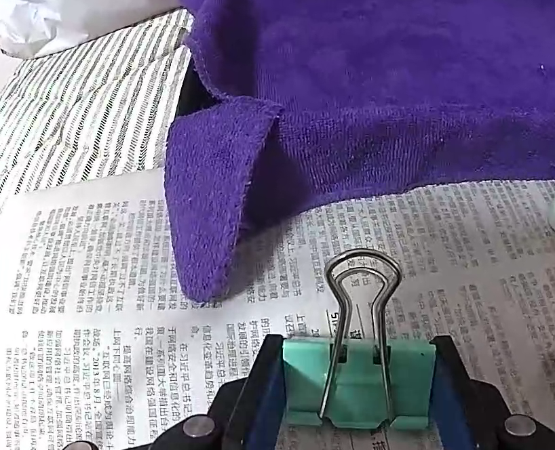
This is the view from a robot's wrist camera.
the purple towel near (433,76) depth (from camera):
0.20 m
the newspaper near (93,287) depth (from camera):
0.15 m
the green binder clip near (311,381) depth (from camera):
0.11 m
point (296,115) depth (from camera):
0.14 m
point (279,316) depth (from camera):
0.13 m
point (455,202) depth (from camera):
0.15 m
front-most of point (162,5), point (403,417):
point (403,417)
